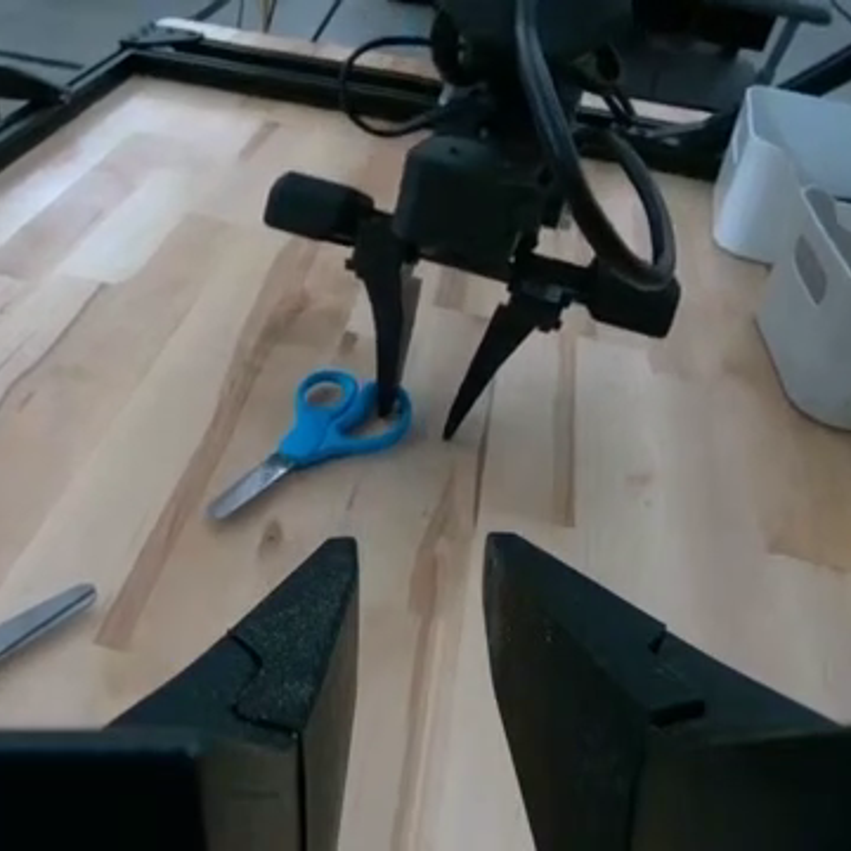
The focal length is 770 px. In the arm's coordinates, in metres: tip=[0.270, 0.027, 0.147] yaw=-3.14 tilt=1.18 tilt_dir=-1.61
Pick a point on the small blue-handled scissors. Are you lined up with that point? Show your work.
Small blue-handled scissors: at (315, 436)
Where the gripper would land if it went straight down: below the picture
Error right in the picture ≈ -0.014 m
Error up in the picture ≈ 0.199 m
Picture right, in the arm's axes = (cos(yaw), sin(yaw)) = (cos(-3.14), sin(-3.14)) = (-1.000, -0.002)
Picture up, in the arm's axes = (-sin(yaw), cos(yaw)) = (0.002, -1.000)
Move = error right * picture right + error up * picture up = -0.014 * (-1.000, -0.002) + 0.199 * (0.002, -1.000) = (0.014, -0.199) m
Target = tip + move = (0.270, 0.027) + (0.014, -0.199) = (0.284, -0.172) m
Distance to move = sqrt(0.014^2 + (-0.199)^2) = 0.199 m
Lined up (within 0.02 m)? 0.199 >= 0.02, so no
